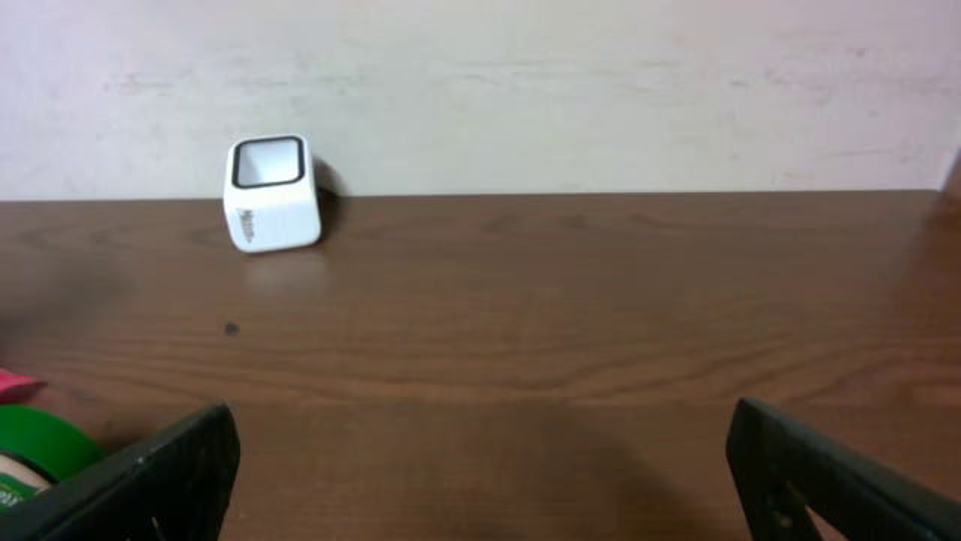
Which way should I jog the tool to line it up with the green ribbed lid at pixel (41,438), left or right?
Left
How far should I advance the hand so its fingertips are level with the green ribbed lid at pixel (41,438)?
10.3 centimeters
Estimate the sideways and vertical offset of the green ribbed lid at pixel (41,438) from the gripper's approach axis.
Left: 20.8 centimeters, down: 9.8 centimeters
